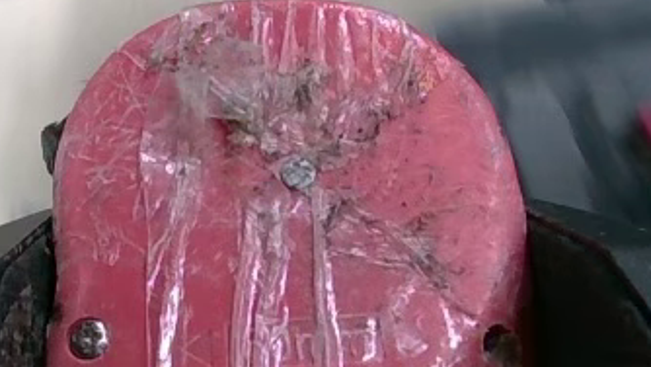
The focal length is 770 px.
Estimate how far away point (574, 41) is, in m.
0.282
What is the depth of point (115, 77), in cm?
9.8
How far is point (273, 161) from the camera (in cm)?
9.2
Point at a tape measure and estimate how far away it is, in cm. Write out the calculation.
Pixel: (285, 217)
Edge pixels: (55, 231), (524, 217)
Apparent size = √((524 − 55)² + (231 − 217)²) = 469 px
Physical size ≈ 5.5 cm
Depth = focal length × physical size ÷ apparent size = 770 × 5.5 ÷ 469 = 9.0 cm
